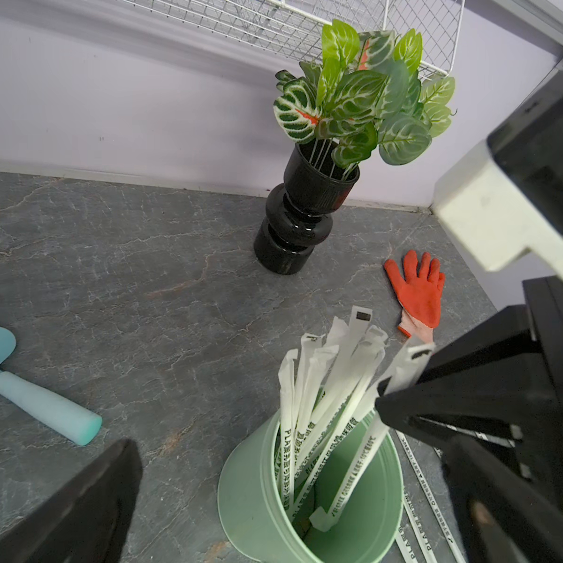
[request] If the gripper slid straight sideways into the mint-green cup near (x=355, y=534), which side of the mint-green cup near (x=355, y=534), as the camera sees it, would not take the hit, left or right?
[reply] right
[request] If a wipe transition reveals the image starting from the left edge, is the gripper revealed after or before the mint-green cup near (x=355, y=534)?
[reply] before
